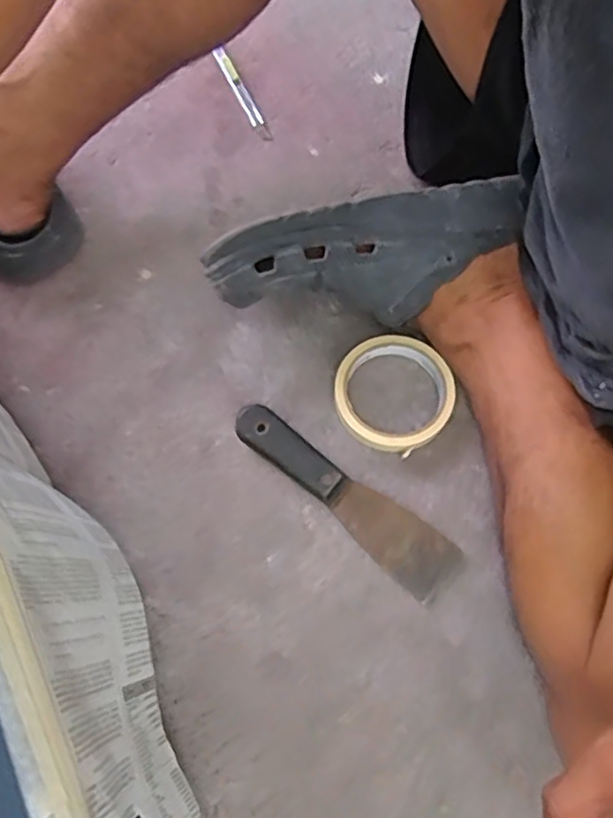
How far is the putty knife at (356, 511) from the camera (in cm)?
49.7
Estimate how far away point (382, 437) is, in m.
0.507
